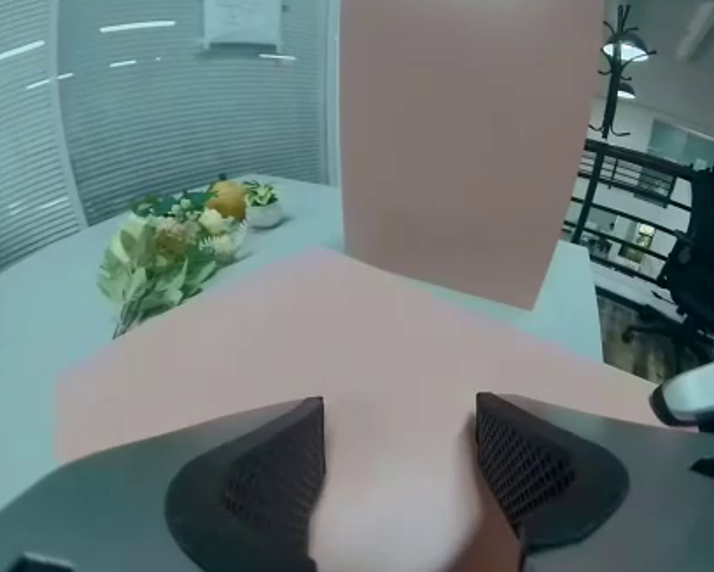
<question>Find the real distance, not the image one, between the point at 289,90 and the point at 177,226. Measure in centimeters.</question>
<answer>107.8</answer>
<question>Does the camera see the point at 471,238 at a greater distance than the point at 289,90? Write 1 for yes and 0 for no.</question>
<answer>0</answer>
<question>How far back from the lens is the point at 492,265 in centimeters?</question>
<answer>24.5</answer>
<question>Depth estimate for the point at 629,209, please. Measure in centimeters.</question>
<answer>121.5</answer>
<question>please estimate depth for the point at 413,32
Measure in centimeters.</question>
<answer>17.0</answer>
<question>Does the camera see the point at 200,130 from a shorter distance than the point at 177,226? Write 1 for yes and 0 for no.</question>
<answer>0</answer>
